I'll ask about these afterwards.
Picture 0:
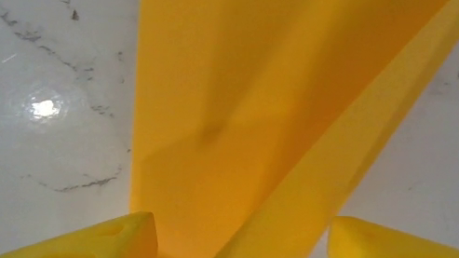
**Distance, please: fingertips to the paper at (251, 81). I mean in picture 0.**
roughly 4.0cm

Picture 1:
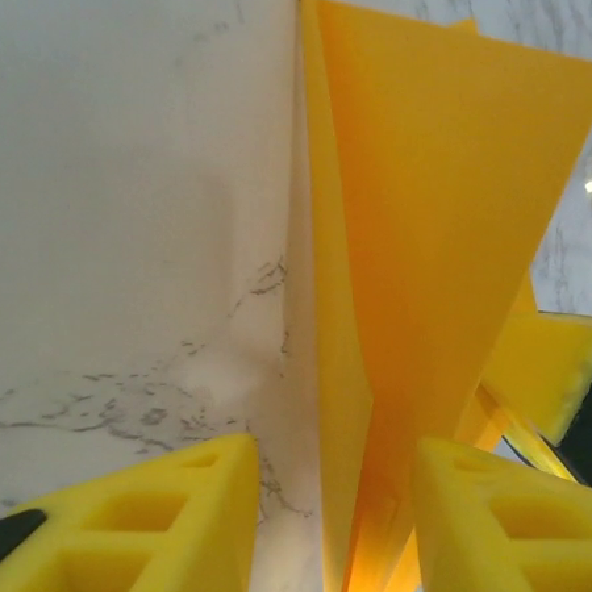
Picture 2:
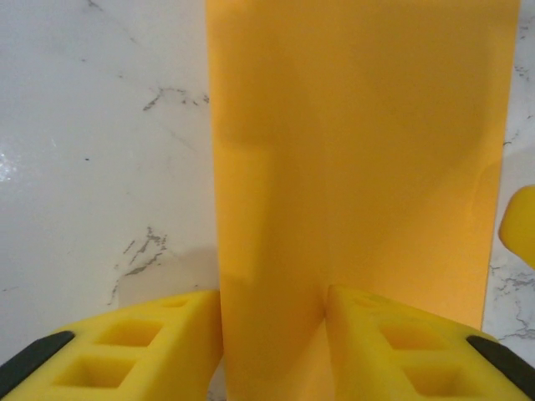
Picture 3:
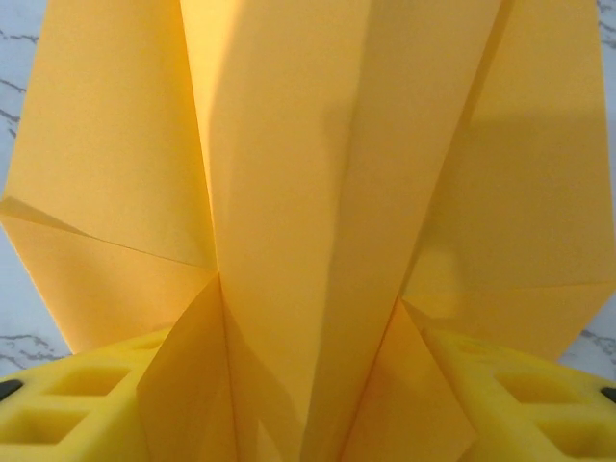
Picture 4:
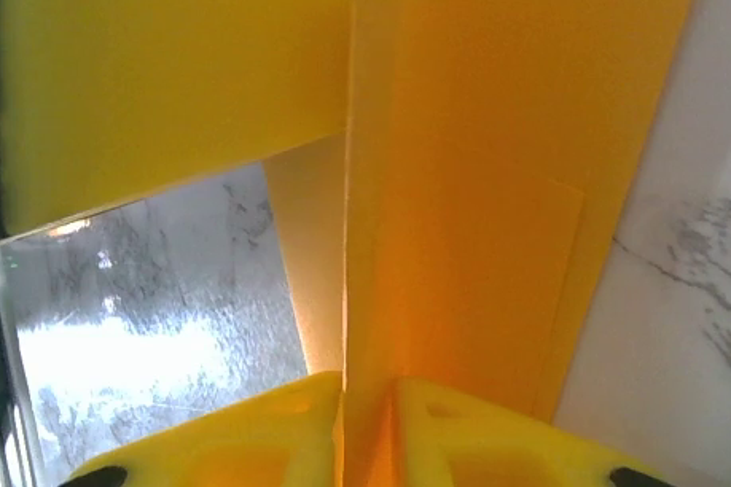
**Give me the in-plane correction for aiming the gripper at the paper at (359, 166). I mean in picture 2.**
right: 2.4cm, up: 3.6cm

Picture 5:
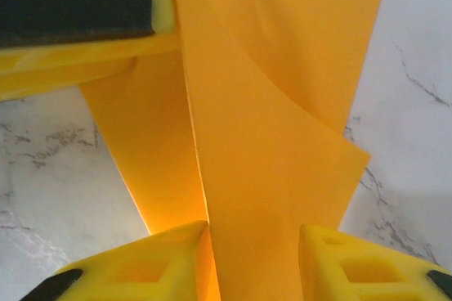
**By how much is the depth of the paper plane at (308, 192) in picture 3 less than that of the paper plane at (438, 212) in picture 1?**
5.0cm

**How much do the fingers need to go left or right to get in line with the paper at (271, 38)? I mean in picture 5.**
right: 0.5cm

